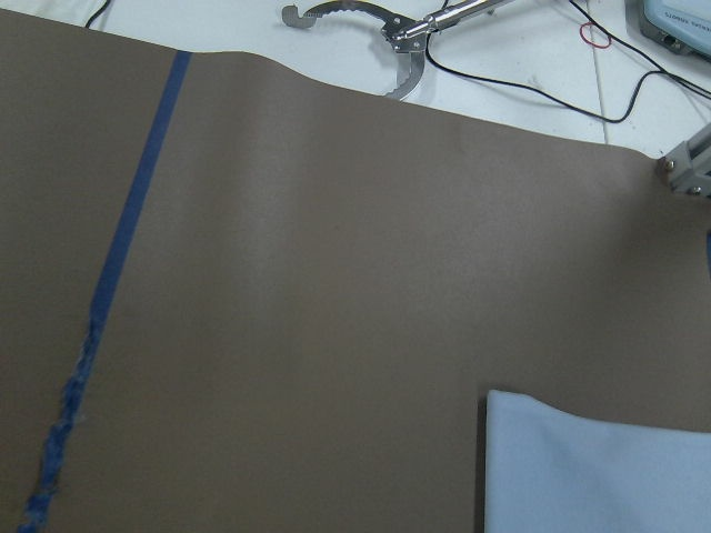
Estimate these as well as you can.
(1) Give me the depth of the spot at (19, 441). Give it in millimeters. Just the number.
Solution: 243
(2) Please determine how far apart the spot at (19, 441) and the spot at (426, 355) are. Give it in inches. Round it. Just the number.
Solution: 8
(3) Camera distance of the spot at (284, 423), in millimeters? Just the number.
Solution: 270
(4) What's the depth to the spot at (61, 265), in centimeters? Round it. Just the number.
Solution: 28
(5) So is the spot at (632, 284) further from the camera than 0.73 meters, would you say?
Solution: no
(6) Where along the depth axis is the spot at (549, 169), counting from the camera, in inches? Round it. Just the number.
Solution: 15
